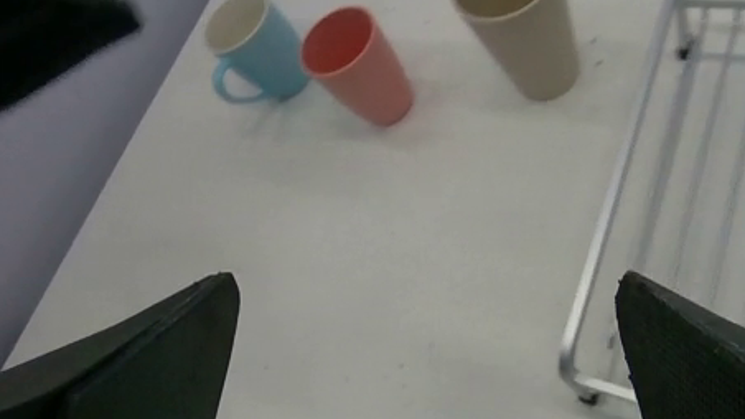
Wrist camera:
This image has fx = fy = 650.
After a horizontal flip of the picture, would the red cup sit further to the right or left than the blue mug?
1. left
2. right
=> 1
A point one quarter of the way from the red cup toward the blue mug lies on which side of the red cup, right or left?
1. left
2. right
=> 1
